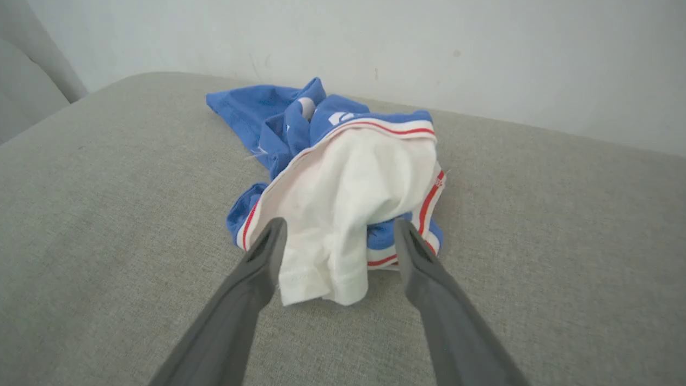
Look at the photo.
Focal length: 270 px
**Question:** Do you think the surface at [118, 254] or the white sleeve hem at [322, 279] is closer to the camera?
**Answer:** the white sleeve hem at [322, 279]

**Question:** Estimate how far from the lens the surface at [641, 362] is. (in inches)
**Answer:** 5.4 in

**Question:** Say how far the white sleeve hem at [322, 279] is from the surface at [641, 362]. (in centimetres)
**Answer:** 19.4 cm

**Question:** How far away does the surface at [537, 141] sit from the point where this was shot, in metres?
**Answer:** 0.303 m

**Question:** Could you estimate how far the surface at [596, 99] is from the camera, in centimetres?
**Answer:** 37.5 cm

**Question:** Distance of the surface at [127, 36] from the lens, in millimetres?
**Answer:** 670 mm

